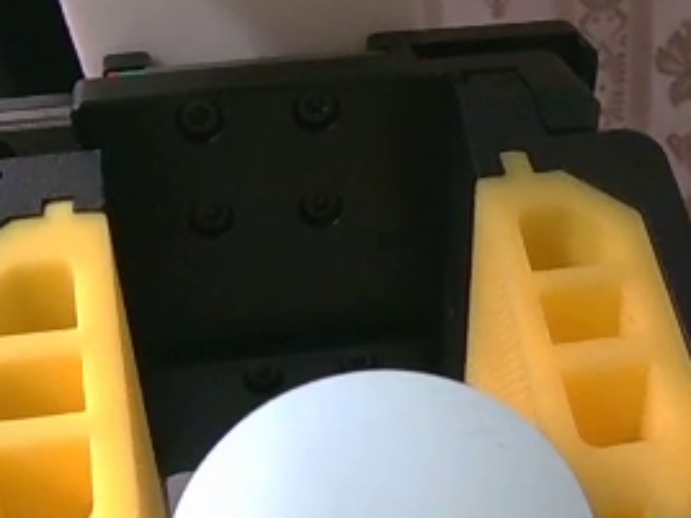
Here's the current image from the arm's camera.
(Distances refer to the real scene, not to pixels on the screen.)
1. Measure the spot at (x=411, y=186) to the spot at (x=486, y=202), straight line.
About 1.0in.
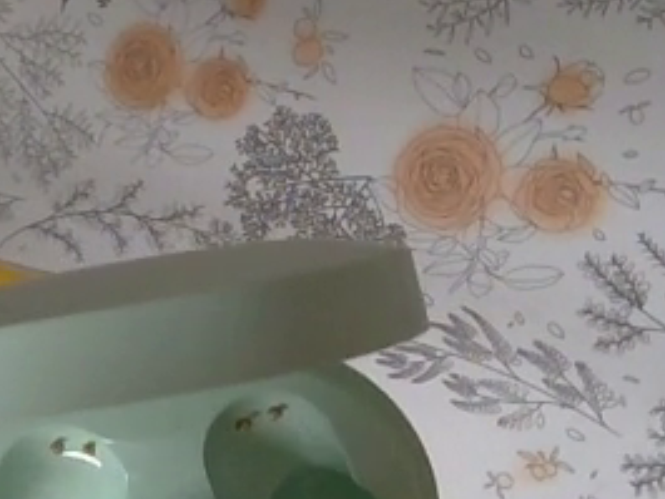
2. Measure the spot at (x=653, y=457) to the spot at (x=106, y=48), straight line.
About 11.1in.
